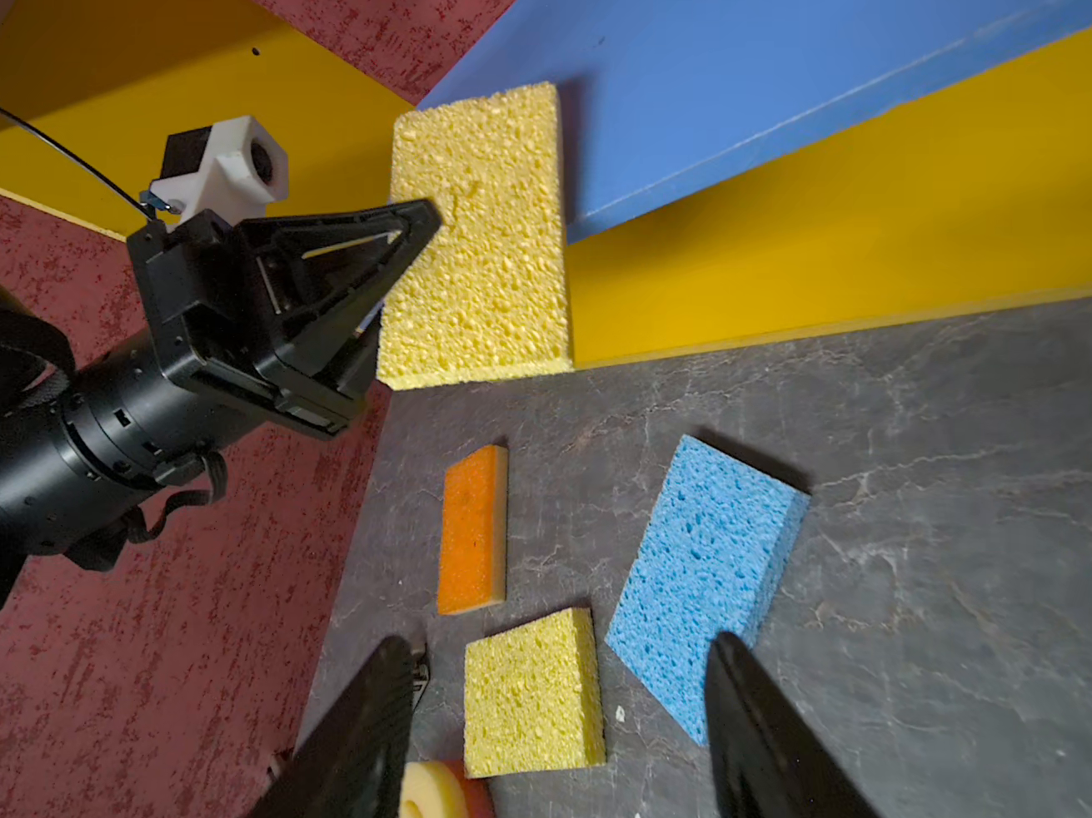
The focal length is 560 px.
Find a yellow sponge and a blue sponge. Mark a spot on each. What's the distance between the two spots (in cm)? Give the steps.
Yellow sponge: pixel (479, 307), depth ≈ 21.7 cm
Blue sponge: pixel (723, 525), depth ≈ 28.6 cm
Difference in the image plane ≈ 15.3 cm
Depth difference = 28.6 − 21.7 = 6.9 cm
Distance = √(difference in the image plane² + depth difference²) = √(15.3² + 6.9²) = 16.8 cm
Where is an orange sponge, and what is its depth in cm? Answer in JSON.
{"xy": [479, 480], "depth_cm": 46.5}
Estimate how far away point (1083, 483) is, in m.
0.196
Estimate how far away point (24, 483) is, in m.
0.208
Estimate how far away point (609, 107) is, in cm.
24.2
